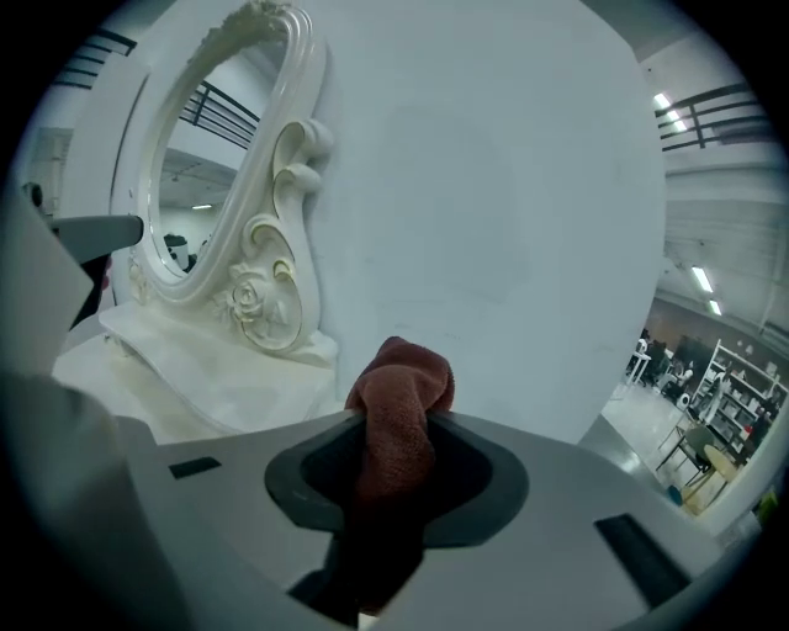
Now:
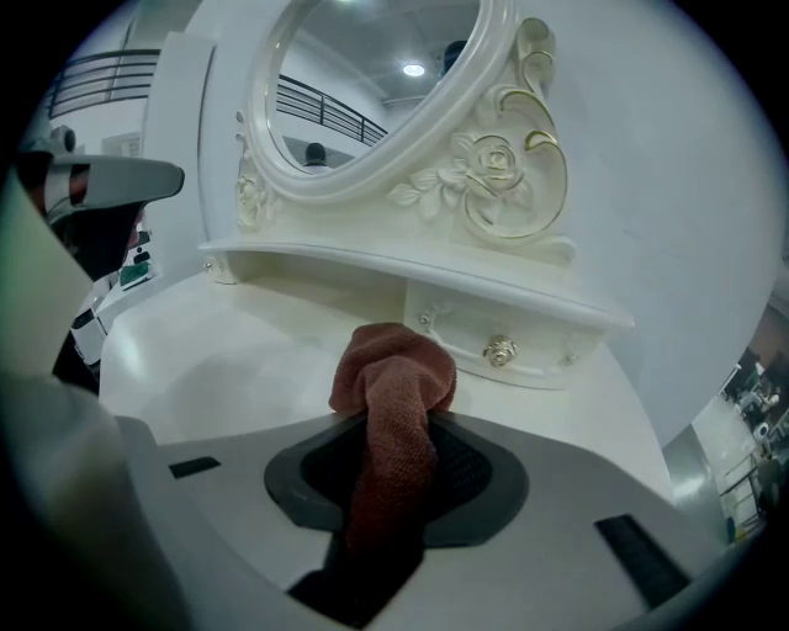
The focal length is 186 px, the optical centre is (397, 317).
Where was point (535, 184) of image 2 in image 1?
[286, 304]
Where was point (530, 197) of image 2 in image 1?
[281, 318]
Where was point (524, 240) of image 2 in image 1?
[285, 350]
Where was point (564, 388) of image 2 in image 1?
hidden
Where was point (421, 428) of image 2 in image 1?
on the gripper
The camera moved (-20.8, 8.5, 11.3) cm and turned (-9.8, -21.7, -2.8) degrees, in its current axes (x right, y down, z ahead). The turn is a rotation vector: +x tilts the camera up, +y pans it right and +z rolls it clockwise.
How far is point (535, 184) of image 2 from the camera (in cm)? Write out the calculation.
Same point in image 1: (286, 304)
Lens distortion: too large to triangulate
Depth by eye ≈ 15.1 cm
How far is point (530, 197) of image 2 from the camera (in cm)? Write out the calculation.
Same point in image 1: (281, 318)
Lens distortion: too large to triangulate
Depth by eye ≈ 16.1 cm
